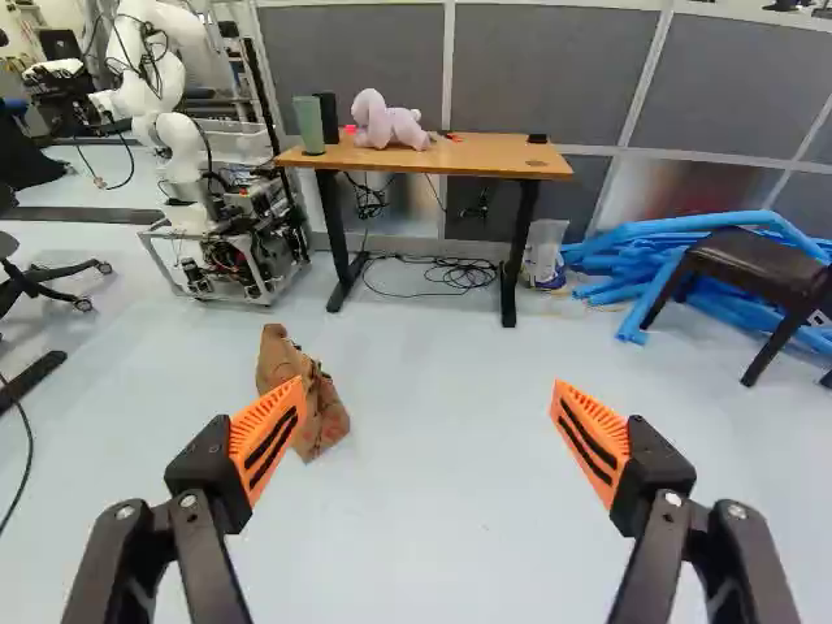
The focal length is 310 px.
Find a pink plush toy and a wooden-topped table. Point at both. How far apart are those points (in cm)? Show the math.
Pink plush toy: at (386, 124), depth ≈ 113.1 cm
Wooden-topped table: at (489, 157), depth ≈ 116.0 cm
Gap in the image plane ≈ 39.8 cm
Depth gap = 116.0 - 113.1 = 2.9 cm
Distance = √(gap in the image plane² + depth gap²) = √(39.8² + 2.9²) = 39.9 cm
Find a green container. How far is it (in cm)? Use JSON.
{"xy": [308, 126], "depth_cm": 107.1}
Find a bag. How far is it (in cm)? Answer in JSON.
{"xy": [324, 414], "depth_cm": 91.7}
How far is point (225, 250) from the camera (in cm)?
142.0
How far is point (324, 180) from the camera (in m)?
1.289
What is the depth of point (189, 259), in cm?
149.8
